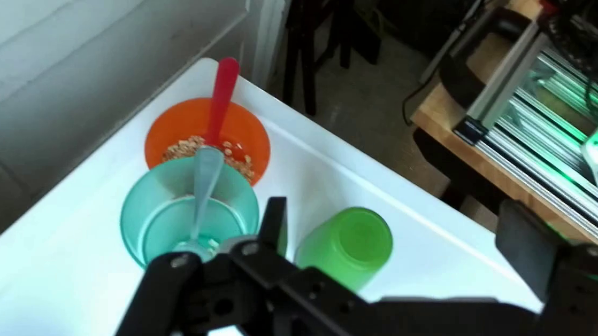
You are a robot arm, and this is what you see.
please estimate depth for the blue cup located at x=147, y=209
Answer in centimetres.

24.2 centimetres or so.

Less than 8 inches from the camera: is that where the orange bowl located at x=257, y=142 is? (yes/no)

no

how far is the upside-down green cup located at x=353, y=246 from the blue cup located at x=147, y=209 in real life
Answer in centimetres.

15.6 centimetres or so.

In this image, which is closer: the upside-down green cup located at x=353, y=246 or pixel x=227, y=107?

That's the upside-down green cup located at x=353, y=246.

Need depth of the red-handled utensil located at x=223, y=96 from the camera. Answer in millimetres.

It's about 400 millimetres away.

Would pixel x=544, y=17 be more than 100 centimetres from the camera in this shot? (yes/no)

no

